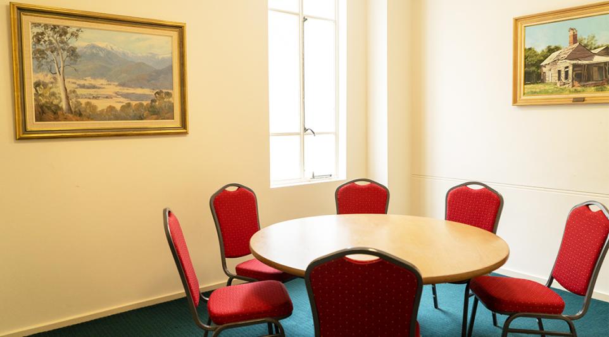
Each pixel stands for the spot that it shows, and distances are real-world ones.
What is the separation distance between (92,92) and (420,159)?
3254mm

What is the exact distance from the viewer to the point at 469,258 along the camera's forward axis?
2.40 m

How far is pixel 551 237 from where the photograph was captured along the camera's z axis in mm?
4113

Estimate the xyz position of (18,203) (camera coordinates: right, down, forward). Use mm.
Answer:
(-1921, 236, 3242)

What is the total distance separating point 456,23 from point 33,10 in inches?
143

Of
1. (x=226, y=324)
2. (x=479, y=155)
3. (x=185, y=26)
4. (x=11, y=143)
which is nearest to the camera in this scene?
(x=226, y=324)

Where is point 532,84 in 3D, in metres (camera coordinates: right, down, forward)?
(1.96, -0.72, 4.16)

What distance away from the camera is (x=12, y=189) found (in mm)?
3213

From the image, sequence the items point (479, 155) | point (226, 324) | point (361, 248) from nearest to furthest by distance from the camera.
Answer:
1. point (361, 248)
2. point (226, 324)
3. point (479, 155)

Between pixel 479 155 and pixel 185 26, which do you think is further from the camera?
pixel 479 155

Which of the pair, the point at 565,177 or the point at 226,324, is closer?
the point at 226,324

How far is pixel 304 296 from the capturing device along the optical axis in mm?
3947

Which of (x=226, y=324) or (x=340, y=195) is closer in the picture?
(x=226, y=324)

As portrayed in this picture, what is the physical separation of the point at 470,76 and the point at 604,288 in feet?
7.06

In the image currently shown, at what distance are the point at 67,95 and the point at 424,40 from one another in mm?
3443

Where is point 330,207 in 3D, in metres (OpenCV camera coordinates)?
(0.26, 0.39, 4.86)

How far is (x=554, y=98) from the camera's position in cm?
401

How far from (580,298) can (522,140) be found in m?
1.38

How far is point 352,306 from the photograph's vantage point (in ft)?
6.27

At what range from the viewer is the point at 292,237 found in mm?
2836

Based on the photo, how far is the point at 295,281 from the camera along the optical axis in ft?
14.2

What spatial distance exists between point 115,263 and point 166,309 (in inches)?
20.5

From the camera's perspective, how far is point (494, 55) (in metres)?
4.43
